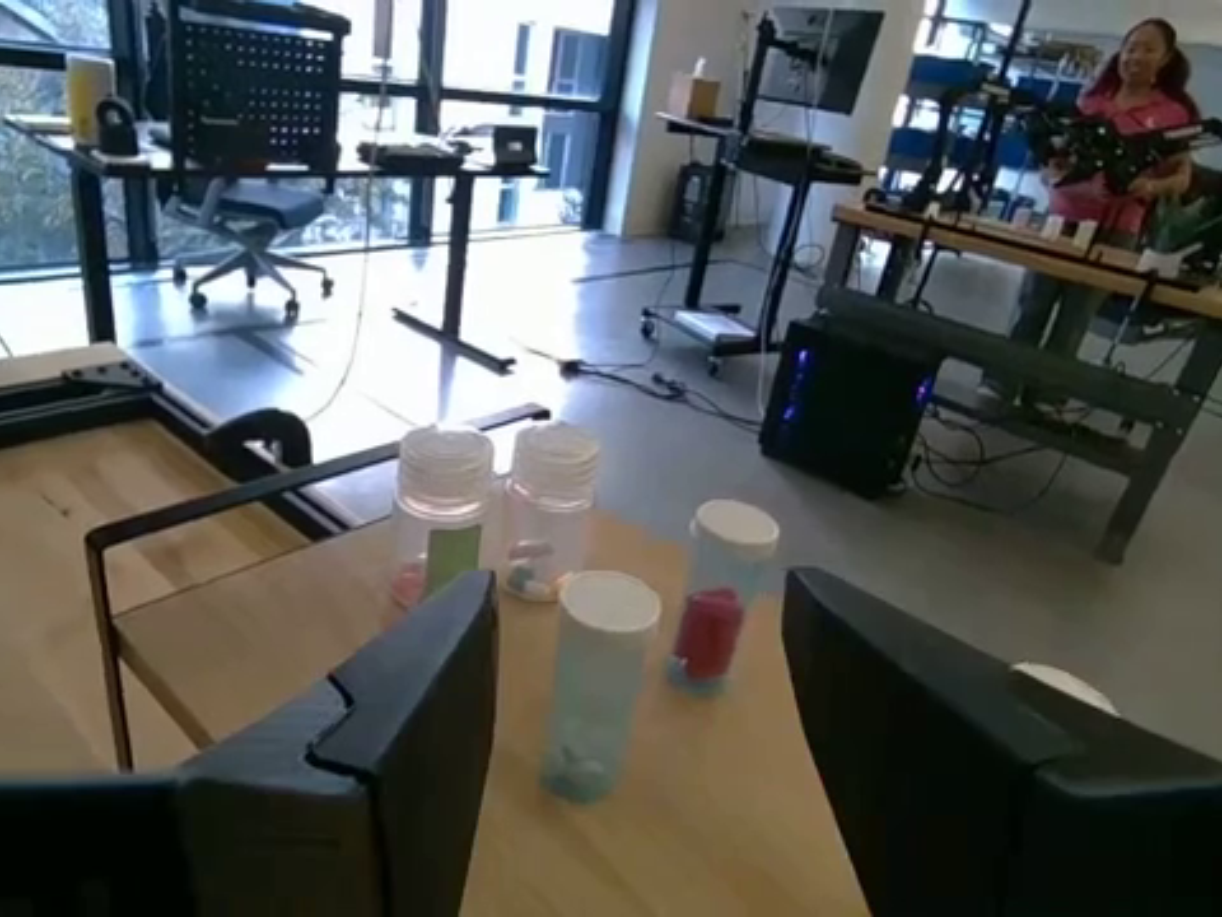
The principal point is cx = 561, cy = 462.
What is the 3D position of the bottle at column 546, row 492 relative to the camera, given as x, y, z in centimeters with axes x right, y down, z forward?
(-1.1, 1.3, 29.4)

